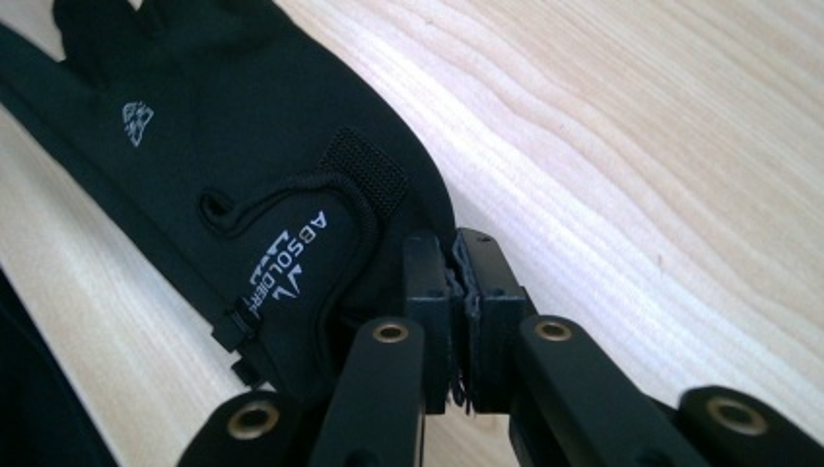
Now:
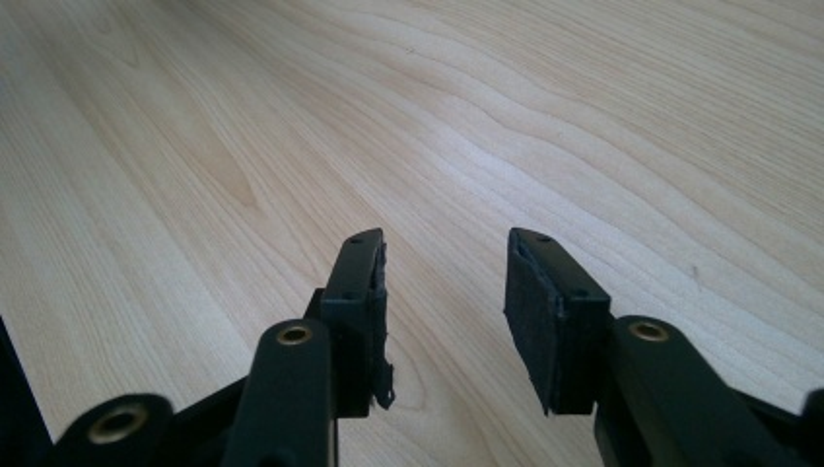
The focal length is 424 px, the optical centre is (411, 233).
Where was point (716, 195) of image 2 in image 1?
[683, 198]
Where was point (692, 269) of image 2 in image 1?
[658, 258]
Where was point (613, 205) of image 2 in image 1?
[601, 196]
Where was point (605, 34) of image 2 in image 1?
[609, 36]
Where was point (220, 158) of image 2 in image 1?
hidden
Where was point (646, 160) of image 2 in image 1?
[632, 160]
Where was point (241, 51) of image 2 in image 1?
out of view
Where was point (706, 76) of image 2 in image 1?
[688, 91]
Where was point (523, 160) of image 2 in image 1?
[529, 146]
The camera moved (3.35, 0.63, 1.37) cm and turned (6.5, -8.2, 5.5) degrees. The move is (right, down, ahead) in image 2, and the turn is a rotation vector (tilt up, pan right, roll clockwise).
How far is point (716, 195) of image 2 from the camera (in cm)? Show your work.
In image 1: (683, 198)
Lens distortion: small
With the camera's turn undone = (683, 198) rotated by (-6.5, 8.2, -5.5) degrees = (773, 213)
Parallax in x = 773 - 716 = 57 px
Pixels from centre = 773 - 411 = 362 px
Depth = (focal length * move right - pixels from centre * move ahead) / parallax = (424 * 3.35 - 362 * 1.37) / 57 = (1420.4 - 495.94) / 57 = 924.46 / 57 = 16.2 cm
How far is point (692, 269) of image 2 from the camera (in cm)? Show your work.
In image 1: (658, 258)
Lens distortion: small
With the camera's turn undone = (658, 258) rotated by (-6.5, 8.2, -5.5) degrees = (755, 282)
Parallax in x = 755 - 692 = 63 px
Pixels from centre = 755 - 411 = 344 px
Depth = (focal length * move right - pixels from centre * move ahead) / parallax = (424 * 3.35 - 344 * 1.37) / 63 = (1420.4 - 471.28) / 63 = 949.12 / 63 = 15.1 cm
